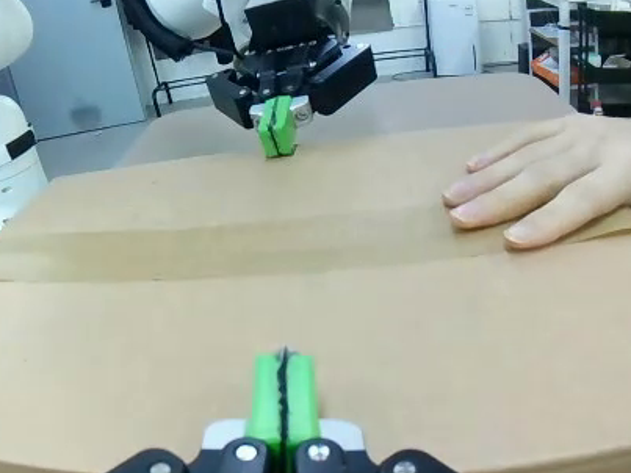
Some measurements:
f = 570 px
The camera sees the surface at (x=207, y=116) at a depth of 0.816 metres.
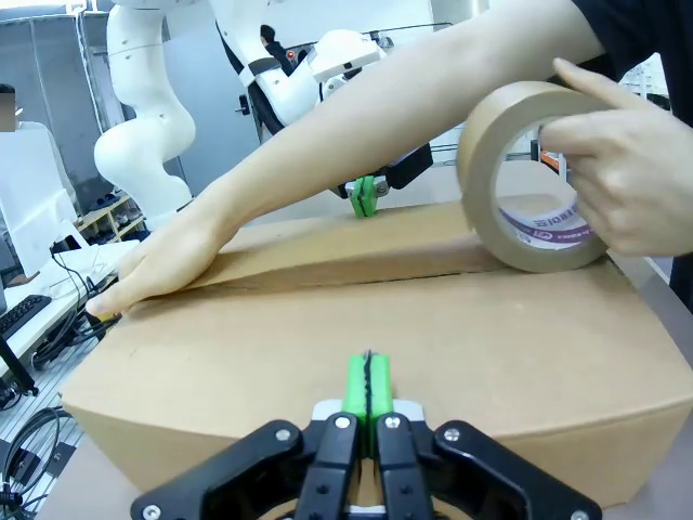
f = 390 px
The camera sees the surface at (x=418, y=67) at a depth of 0.255 metres.
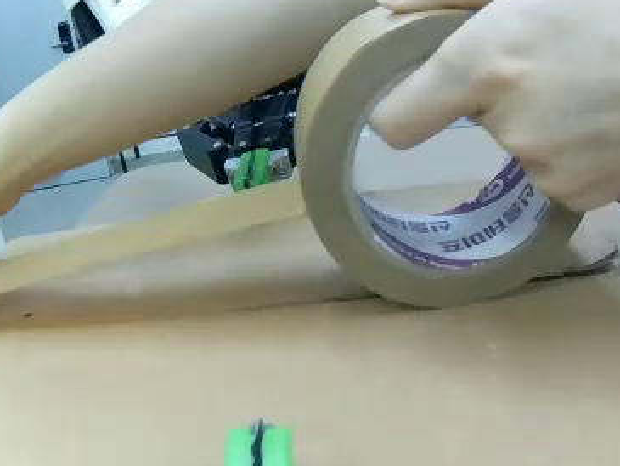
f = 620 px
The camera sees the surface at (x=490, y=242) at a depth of 0.238 metres.
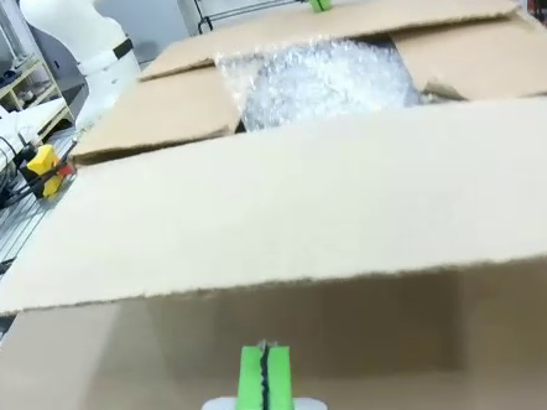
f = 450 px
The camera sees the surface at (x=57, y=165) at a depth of 0.785 metres.
